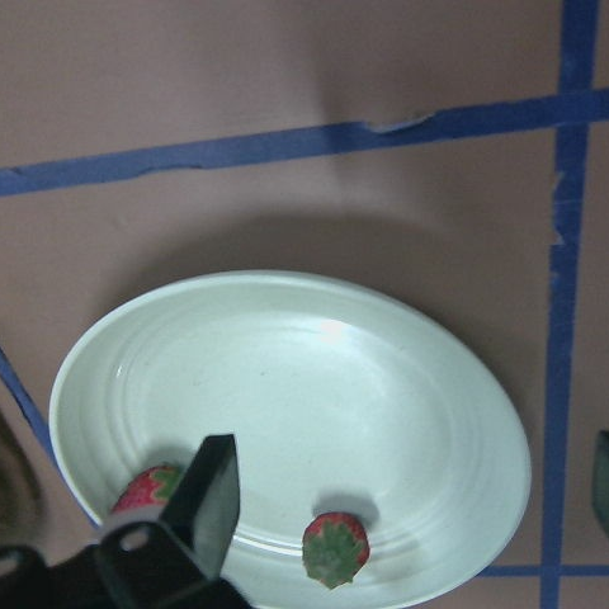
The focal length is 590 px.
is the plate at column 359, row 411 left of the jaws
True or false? True
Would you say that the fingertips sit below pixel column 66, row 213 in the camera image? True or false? True
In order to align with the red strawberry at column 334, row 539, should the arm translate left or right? left
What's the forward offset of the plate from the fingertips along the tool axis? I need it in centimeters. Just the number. 8.2
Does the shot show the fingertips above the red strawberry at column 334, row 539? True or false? True
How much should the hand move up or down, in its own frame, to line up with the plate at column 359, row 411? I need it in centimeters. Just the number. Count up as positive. -2.3
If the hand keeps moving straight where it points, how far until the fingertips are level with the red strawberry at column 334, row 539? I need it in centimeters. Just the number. 9.2
